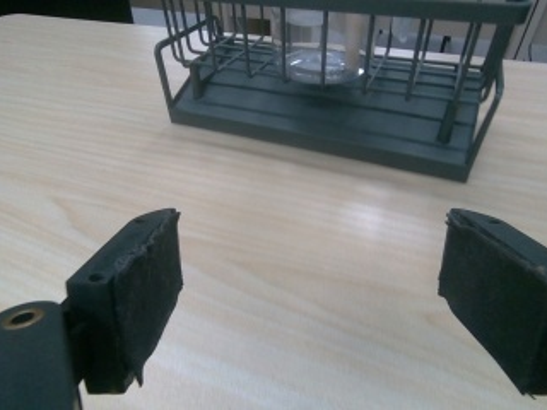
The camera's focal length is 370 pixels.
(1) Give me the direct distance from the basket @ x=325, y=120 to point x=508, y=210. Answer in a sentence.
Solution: I'd say 131 mm.
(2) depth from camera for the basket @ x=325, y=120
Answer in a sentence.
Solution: It's 269 mm away.
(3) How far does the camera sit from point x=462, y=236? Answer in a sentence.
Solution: That's 91 mm.
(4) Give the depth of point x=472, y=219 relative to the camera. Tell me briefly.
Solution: Close to 90 mm.
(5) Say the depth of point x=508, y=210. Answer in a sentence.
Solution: I'd estimate 222 mm.
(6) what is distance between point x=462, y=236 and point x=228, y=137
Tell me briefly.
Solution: Around 226 mm, point to point.
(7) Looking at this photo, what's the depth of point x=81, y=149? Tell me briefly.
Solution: Close to 288 mm.
